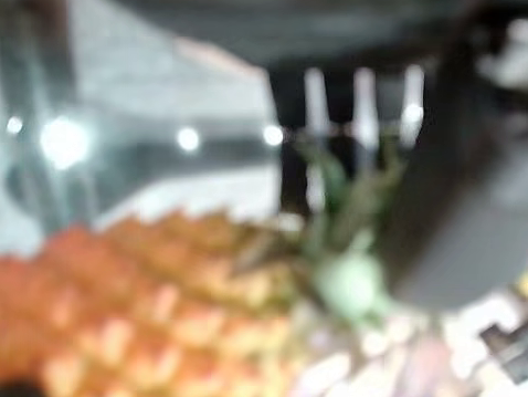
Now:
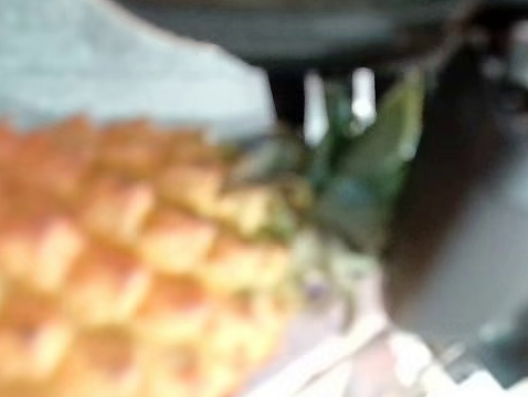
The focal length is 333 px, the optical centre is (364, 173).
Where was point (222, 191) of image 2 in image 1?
moved
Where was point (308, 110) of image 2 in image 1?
[368, 137]
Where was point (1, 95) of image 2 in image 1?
[105, 97]
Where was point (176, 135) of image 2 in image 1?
moved
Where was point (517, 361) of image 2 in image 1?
out of view
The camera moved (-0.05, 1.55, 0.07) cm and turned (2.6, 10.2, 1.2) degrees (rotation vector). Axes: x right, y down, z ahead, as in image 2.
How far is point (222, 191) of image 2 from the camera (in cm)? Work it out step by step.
In image 1: it moved, so can't triangulate
Depth by eye ≈ 8.4 cm
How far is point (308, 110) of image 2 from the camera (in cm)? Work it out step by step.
In image 1: (368, 137)
Lens distortion: small
With the camera's turn undone = (368, 137) rotated by (-2.6, -10.2, -1.2) degrees = (308, 152)
Shift in y = 152 - 110 = 42 px
Pixels from centre = 152 - 173 = -21 px
Depth = (focal length × move down - pixels from centre × move ahead) / shift = (333 × 1.55 - (-21) × 0.07) / 42 = (516.15 - (-1.47)) / 42 = 517.62 / 42 = 12.3 cm
